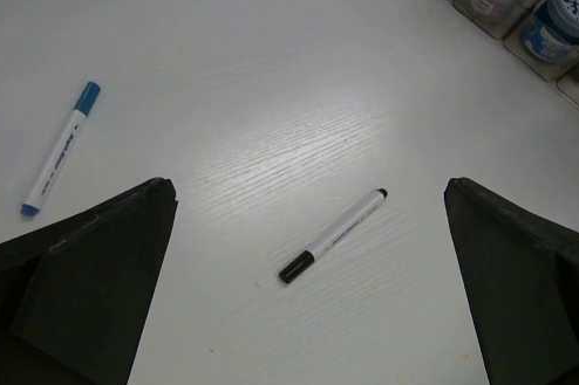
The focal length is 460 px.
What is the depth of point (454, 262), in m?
0.417
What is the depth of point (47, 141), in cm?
37.6
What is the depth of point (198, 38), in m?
0.452
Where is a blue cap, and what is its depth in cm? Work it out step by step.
Pixel: (90, 94)
Edge pixels: (81, 111), (95, 83)
Size in pixels = √((95 - 81)² + (111 - 83)²) = 31 px
True size ≈ 2.8 cm
Depth = focal length · true size / size in pixels = 460 · 2.8 / 31 = 41.5 cm
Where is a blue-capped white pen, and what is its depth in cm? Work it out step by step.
Pixel: (38, 194)
Edge pixels: (26, 216), (96, 83)
Size in pixels = √((96 - 26)² + (216 - 83)²) = 150 px
True size ≈ 12.1 cm
Depth = focal length · true size / size in pixels = 460 · 12.1 / 150 = 37.1 cm
